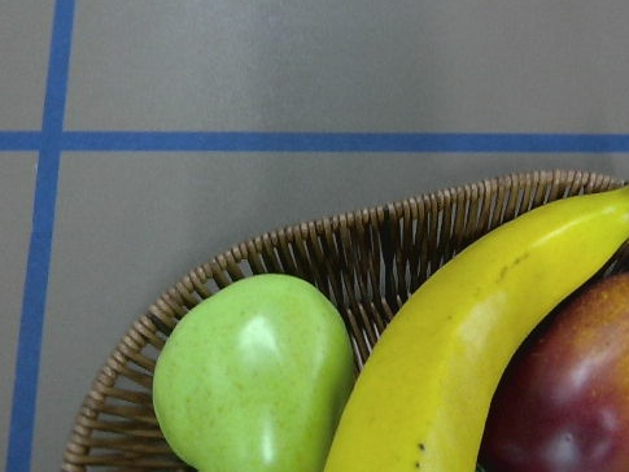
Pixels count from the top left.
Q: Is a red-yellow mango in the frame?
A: yes
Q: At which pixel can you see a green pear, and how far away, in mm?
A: (254,389), 198 mm
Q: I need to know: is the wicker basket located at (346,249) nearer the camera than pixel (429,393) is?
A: no
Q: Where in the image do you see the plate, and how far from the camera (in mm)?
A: I don't see any plate in this image.
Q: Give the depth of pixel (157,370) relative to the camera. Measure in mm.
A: 218 mm
